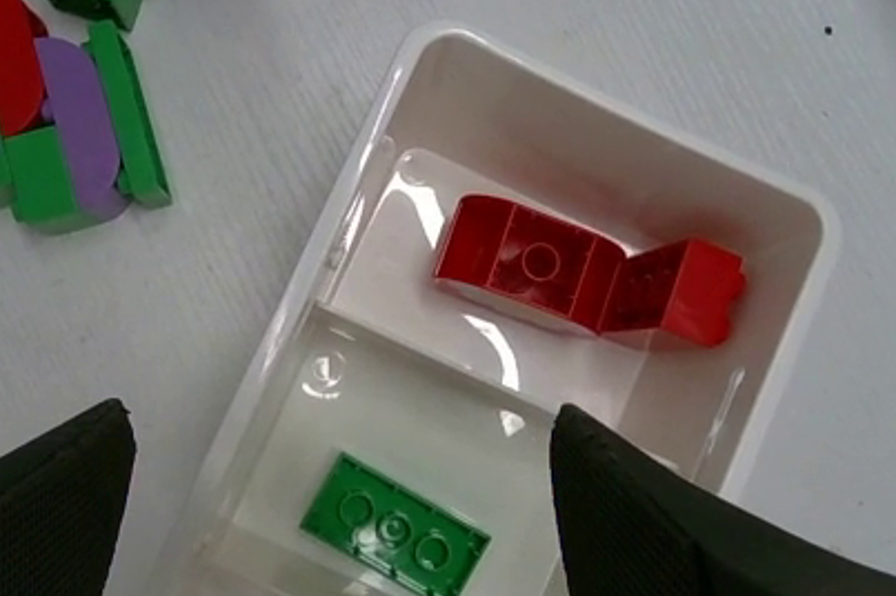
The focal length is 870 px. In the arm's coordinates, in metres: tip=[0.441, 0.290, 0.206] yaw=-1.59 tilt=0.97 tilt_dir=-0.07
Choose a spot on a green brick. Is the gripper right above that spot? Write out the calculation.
Green brick: at (365, 514)
Where the gripper would land: (324, 408)
Error right in the image ≈ 0.016 m
Error up in the image ≈ -0.039 m
Image right, in the arm's axes = (cos(yaw), sin(yaw)) = (cos(-1.59), sin(-1.59)) = (-0.019, -1.000)
Image up, in the arm's axes = (-sin(yaw), cos(yaw)) = (1.000, -0.019)
Move = error right * image right + error up * image up = 0.016 * (-0.019, -1.000) + (-0.039) * (1.000, -0.019) = (-0.039, -0.015) m
Goal = tip + move = (0.441, 0.290) + (-0.039, -0.015) = (0.402, 0.275) m
Distance to move = sqrt((-0.039)^2 + (-0.015)^2) = 0.042 m
Lined up (within 0.02 m)? 0.042 >= 0.02, so no
